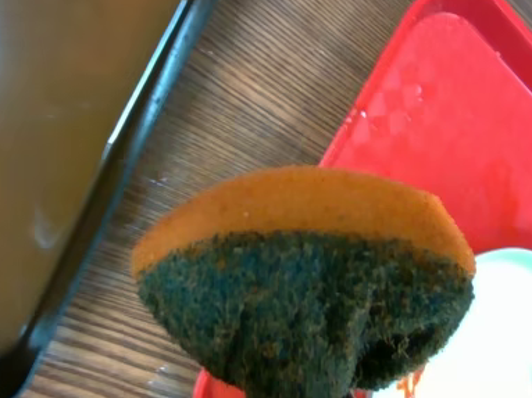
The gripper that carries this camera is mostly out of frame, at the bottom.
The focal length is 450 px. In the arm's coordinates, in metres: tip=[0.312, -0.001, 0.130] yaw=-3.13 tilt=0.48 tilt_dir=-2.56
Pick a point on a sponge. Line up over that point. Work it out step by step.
Sponge: at (309, 279)
Where the gripper would land: (186, 247)
Gap right in the image ≈ -0.007 m, ignoring height (the point only appears right of the landing spot because of the viewpoint)
Gap up in the image ≈ 0.031 m, ignoring height (the point only appears below the landing spot because of the viewpoint)
Image right, in the arm's axes = (cos(yaw), sin(yaw)) = (cos(-3.13), sin(-3.13)) = (-1.000, -0.012)
Image up, in the arm's axes = (-sin(yaw), cos(yaw)) = (0.012, -1.000)
Move = gap right × image right + gap up × image up = -0.007 × (-1.000, -0.012) + 0.031 × (0.012, -1.000) = (0.007, -0.031) m
New position = tip + move = (0.312, -0.001) + (0.007, -0.031) = (0.319, -0.032) m
Length of the move = √(0.007² + (-0.031)²) = 0.032 m
Already lined up (within 0.02 m)? 0.032 ≥ 0.02, so no
